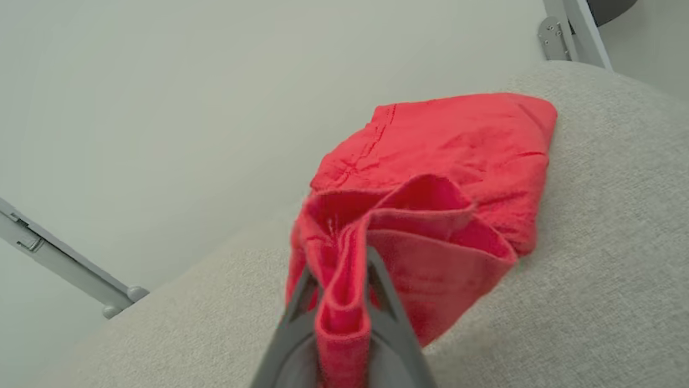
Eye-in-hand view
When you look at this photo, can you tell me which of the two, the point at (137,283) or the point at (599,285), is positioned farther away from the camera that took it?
That's the point at (137,283).
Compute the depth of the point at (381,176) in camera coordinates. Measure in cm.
About 25.0 cm from the camera.
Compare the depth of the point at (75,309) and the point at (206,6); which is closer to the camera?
The point at (206,6), by the look of it.
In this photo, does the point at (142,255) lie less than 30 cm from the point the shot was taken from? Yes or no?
no
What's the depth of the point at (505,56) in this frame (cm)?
Depth: 70.3 cm.
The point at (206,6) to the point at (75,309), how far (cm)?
Straight line: 67.5 cm.
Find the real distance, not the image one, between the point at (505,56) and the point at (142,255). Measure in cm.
Looks like 75.7 cm.
